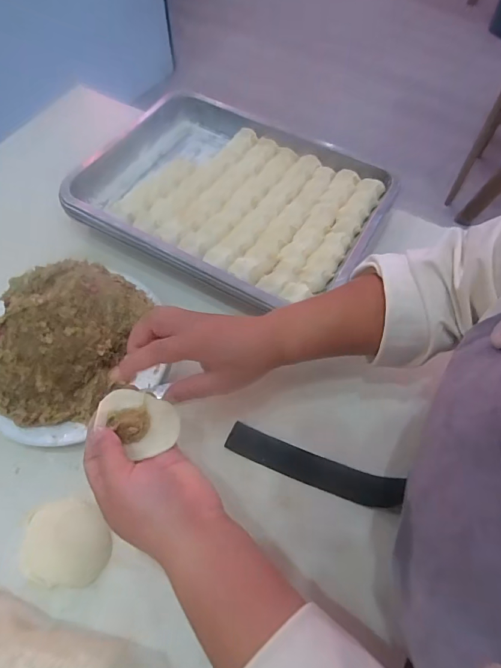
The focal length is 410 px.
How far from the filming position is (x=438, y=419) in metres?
0.269

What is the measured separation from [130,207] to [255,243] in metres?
0.169

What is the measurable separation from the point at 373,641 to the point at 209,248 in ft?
1.390

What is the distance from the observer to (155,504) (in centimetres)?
27.6

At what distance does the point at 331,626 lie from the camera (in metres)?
0.253

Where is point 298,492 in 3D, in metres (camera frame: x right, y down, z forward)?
(0.049, 0.160, 0.417)

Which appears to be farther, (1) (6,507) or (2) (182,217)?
(2) (182,217)

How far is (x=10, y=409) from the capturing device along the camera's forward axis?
0.424 meters

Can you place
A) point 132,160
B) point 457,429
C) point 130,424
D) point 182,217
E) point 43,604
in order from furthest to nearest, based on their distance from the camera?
point 132,160 → point 182,217 → point 43,604 → point 130,424 → point 457,429

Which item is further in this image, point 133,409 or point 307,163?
point 307,163

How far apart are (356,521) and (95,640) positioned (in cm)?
24.8

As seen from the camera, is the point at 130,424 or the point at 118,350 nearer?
the point at 130,424

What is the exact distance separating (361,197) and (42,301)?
1.350 feet

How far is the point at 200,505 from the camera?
0.925ft

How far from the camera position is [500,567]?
0.186 meters

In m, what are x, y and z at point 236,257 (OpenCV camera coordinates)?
(-0.016, -0.093, 0.501)

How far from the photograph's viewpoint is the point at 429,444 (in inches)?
10.60

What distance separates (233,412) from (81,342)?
0.580 ft

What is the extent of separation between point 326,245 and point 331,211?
58 mm

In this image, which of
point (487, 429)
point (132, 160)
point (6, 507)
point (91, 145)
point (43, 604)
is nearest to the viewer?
point (487, 429)

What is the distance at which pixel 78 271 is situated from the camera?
0.454 metres

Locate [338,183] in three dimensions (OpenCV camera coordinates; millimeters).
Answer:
(121, -208, 568)

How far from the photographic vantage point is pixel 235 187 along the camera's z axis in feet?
1.831
